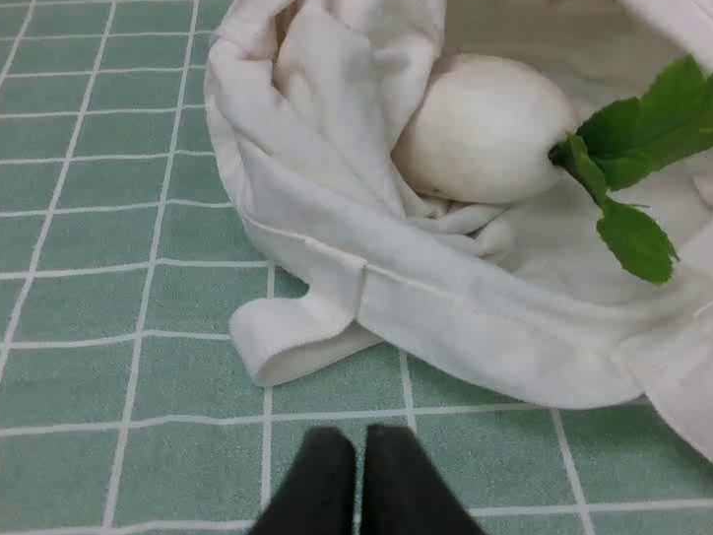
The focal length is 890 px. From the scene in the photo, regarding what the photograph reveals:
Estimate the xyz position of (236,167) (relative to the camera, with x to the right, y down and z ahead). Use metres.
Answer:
(-0.041, -0.034, 0.306)

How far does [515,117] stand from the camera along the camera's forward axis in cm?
30.9

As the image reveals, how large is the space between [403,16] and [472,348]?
0.383ft

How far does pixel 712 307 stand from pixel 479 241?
0.085 metres

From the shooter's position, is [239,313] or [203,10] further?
[203,10]

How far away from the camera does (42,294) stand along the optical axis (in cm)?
34.0

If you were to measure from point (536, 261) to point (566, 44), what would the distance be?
92mm

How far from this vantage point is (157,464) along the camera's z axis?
0.932 feet

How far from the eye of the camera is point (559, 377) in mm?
266

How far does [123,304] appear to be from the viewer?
33.6cm

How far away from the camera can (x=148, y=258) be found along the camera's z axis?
354 millimetres

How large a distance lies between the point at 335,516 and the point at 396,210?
20.1cm

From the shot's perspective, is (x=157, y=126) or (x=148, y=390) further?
(x=157, y=126)

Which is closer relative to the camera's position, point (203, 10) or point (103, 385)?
point (103, 385)

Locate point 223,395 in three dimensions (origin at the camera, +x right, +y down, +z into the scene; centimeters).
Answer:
(-4.6, 4.4, 30.3)

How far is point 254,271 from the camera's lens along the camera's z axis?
347 millimetres

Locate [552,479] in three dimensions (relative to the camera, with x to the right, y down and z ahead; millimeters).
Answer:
(61, 66, 277)

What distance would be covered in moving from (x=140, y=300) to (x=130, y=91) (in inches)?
5.96

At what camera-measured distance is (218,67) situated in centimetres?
28.7

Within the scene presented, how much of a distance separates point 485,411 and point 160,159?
19.6cm

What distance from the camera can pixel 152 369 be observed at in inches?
12.31
